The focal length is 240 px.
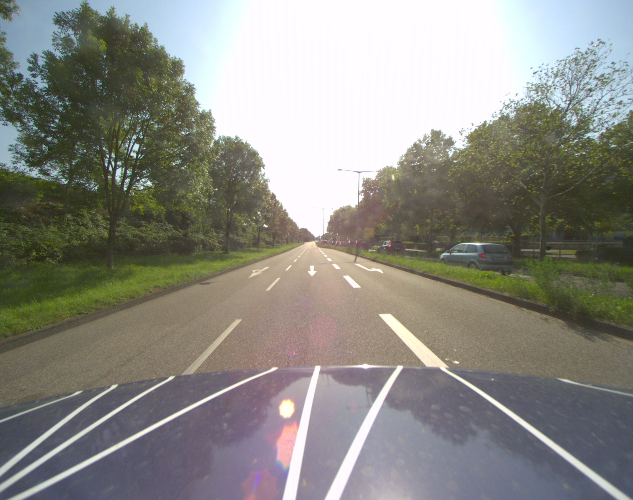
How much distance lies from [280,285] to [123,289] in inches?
198

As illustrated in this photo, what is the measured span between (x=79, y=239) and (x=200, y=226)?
1383 centimetres

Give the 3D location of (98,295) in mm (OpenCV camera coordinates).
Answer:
(-5879, 1212, 6618)

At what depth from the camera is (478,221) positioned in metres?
29.0

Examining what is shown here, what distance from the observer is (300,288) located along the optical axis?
8972mm

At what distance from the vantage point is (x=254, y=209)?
910 inches

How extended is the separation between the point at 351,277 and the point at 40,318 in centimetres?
950

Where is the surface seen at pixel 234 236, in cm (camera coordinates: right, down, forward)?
(-1288, -218, 3840)

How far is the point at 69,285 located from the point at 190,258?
11.7 meters

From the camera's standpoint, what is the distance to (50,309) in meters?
5.45

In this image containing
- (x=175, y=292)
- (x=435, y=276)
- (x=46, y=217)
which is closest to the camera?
(x=175, y=292)

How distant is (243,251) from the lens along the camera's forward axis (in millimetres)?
30405

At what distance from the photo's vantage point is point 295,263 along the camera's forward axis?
1899 centimetres

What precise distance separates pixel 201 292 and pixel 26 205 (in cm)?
1534

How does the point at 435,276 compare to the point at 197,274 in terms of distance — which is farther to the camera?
the point at 197,274

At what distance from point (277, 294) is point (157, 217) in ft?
68.2

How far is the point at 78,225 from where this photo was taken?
15.7 metres

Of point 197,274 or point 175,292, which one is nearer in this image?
point 175,292

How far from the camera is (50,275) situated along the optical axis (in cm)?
957

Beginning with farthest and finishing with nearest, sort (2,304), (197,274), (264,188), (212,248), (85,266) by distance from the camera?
(212,248) → (264,188) → (85,266) → (197,274) → (2,304)

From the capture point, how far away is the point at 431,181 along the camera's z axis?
2537cm

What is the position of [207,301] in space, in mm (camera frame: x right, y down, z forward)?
(-3213, 1521, 7237)

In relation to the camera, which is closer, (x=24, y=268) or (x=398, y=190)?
(x=24, y=268)
